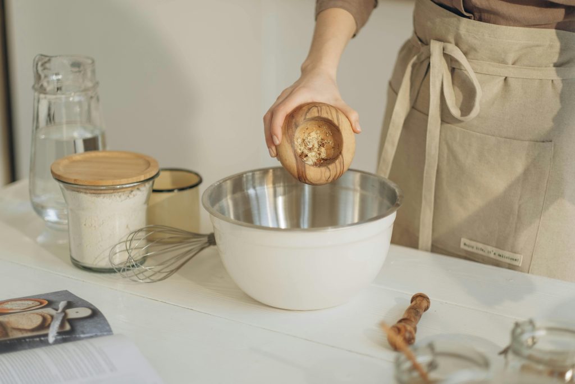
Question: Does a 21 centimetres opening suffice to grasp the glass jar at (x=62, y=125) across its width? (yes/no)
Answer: yes

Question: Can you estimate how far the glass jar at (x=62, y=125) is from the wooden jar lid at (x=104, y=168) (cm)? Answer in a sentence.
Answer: A string stretched from the wooden jar lid at (x=104, y=168) to the glass jar at (x=62, y=125) would measure 16 centimetres.

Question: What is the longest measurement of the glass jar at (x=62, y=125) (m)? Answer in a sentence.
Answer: Along its longest axis, the glass jar at (x=62, y=125) measures 0.23 metres.

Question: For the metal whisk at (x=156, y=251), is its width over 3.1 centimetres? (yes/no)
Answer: yes

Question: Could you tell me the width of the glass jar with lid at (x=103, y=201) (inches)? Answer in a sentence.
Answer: The width of the glass jar with lid at (x=103, y=201) is 5 inches.

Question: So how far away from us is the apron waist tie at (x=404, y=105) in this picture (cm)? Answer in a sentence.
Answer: The distance between the lens and the apron waist tie at (x=404, y=105) is 129 centimetres.

